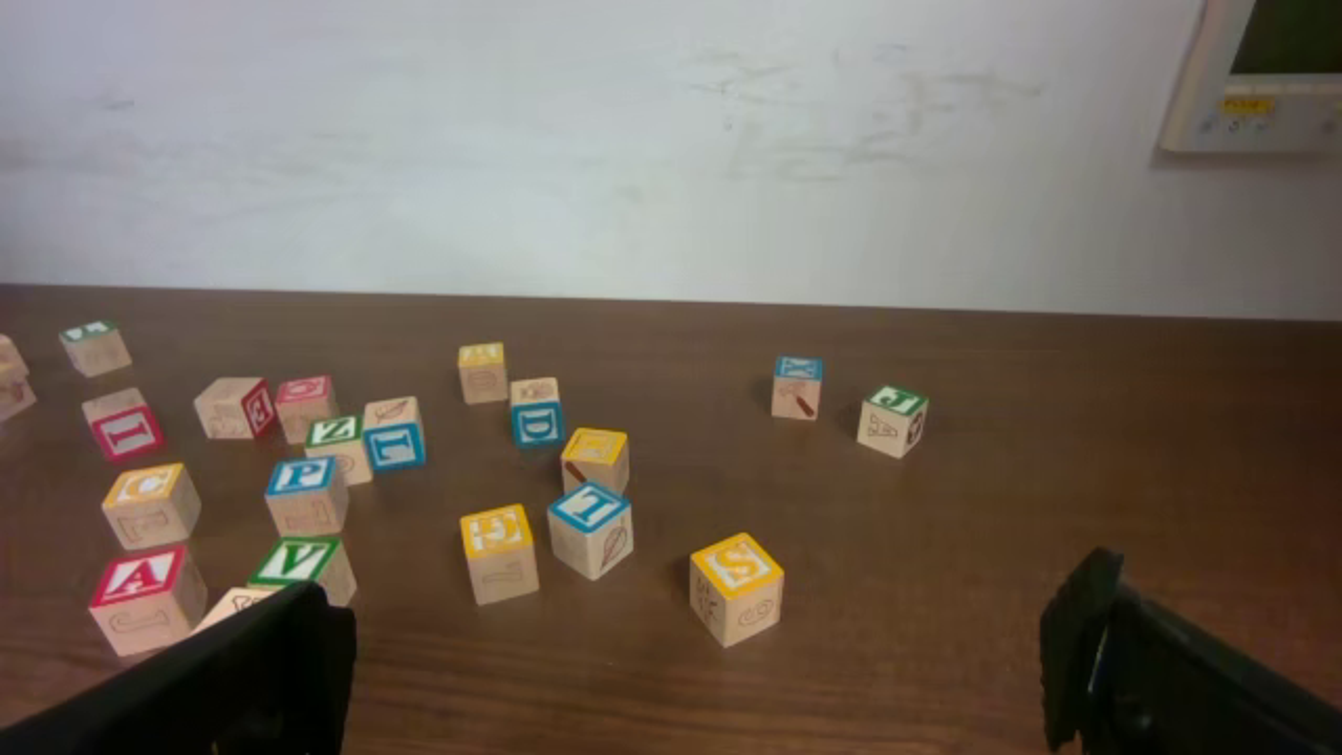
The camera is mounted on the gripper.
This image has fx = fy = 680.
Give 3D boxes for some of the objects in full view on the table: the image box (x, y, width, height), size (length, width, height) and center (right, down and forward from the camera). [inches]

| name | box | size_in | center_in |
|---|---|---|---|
| wooden alphabet block | [690, 533, 94, 115] | [1.3, 1.2, 1.3] | [1.1, 3.9, 12.1] |
| wooden alphabet block | [461, 503, 78, 103] | [1.2, 1.1, 1.2] | [-3.2, 3.4, 12.9] |
| wooden alphabet block | [547, 482, 86, 99] | [1.3, 1.2, 1.3] | [-1.6, 3.1, 13.5] |

